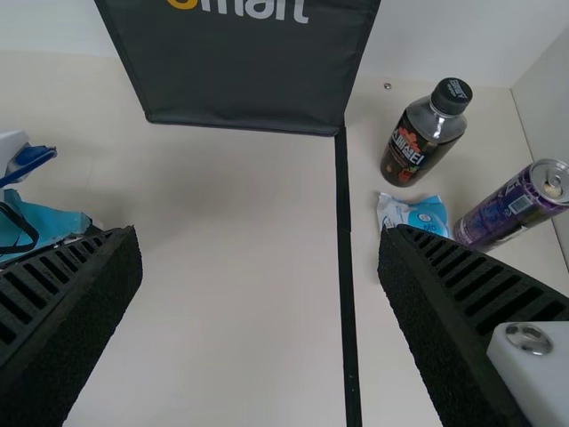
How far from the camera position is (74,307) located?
75 millimetres

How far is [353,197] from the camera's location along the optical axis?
49.6 centimetres

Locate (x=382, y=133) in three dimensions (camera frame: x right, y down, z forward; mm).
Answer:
(153, -124, 548)

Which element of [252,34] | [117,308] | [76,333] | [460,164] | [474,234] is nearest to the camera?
[76,333]

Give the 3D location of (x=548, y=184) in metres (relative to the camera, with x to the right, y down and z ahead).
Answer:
(0.268, -0.029, 0.353)

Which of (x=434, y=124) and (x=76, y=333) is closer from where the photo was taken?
(x=76, y=333)

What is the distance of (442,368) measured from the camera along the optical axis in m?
0.071

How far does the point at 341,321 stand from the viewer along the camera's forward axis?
0.421m

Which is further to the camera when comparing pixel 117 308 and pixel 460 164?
pixel 460 164

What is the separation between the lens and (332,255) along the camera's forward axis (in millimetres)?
456

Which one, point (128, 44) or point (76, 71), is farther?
point (76, 71)

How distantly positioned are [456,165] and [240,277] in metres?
0.368

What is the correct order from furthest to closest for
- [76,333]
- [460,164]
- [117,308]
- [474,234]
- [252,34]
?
1. [460,164]
2. [474,234]
3. [252,34]
4. [117,308]
5. [76,333]

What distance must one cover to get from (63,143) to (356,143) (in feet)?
1.403

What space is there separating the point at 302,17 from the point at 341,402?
421 millimetres

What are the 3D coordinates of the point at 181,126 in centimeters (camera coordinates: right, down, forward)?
(-15.4, -12.9, 52.0)

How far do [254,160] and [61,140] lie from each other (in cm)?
27.7

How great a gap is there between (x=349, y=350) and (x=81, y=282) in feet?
1.240

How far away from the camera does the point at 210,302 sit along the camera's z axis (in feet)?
1.372

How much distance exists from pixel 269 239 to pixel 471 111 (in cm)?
41.2

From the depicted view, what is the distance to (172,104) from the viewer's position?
1.602 ft

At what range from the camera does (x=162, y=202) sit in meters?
0.467

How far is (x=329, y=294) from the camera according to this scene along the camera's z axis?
0.434 metres
